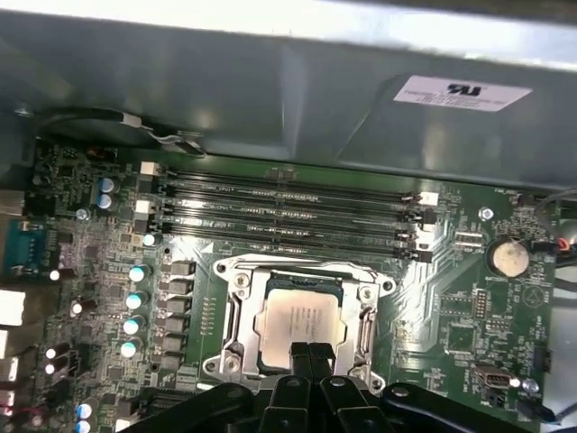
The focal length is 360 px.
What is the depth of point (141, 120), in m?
0.165
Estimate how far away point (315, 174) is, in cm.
20.5
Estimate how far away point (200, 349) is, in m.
0.204
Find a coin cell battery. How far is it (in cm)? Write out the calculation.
Position in the image: (508, 257)
Opposite edges: (488, 247), (528, 267)
Size in pixels = √((528 - 488)² + (267 - 247)²) = 45 px
Actual size ≈ 2.4 cm
Depth = focal length × actual size / size in pixels = 360 × 2.4 / 45 = 19.2 cm
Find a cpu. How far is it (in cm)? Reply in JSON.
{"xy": [303, 323], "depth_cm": 19.6}
